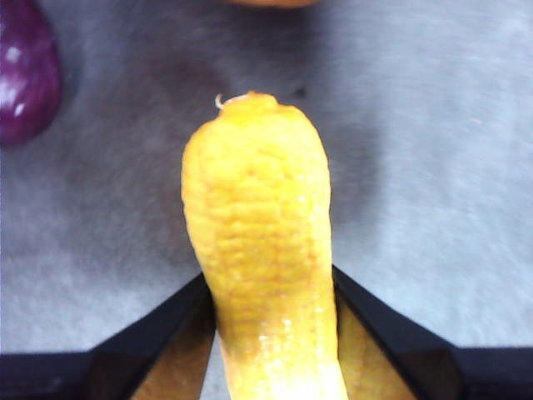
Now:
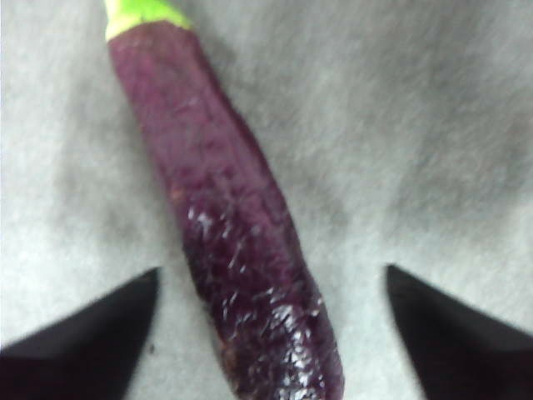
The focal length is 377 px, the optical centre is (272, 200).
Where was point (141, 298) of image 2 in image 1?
on the gripper
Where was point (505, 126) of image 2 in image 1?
out of view
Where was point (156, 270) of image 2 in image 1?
on the gripper
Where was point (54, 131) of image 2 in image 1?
out of view
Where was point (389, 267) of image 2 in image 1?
on the gripper
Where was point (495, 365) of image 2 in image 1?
on the gripper
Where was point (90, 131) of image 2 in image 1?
out of view
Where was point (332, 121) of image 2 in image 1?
out of view
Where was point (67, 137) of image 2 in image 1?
out of view
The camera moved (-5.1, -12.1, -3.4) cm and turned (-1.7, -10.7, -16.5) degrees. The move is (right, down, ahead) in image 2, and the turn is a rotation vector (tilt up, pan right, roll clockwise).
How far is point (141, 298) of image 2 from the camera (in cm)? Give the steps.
Same point in image 1: it moves with the camera, so can't triangulate
Estimated depth ≈ 11.5 cm
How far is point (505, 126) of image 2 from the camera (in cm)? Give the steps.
Same point in image 1: out of view, so can't triangulate
Estimated depth ≈ 15.0 cm
